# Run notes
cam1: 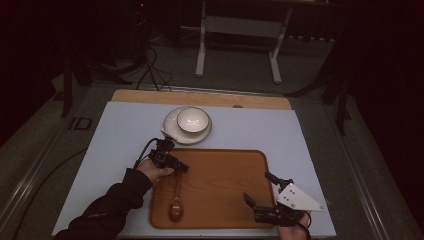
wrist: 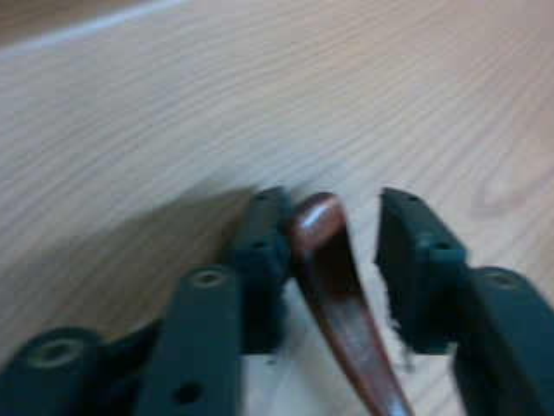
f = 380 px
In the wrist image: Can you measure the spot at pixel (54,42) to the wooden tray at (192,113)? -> My estimate is 3 cm.
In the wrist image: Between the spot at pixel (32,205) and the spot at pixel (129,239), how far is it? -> It's about 2 cm.
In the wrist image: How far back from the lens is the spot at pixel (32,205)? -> Roughly 8 cm from the viewpoint.
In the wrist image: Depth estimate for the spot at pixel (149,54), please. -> Close to 10 cm.
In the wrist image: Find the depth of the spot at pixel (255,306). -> That's 7 cm.
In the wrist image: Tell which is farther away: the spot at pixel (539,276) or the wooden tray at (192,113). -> The spot at pixel (539,276) is farther.
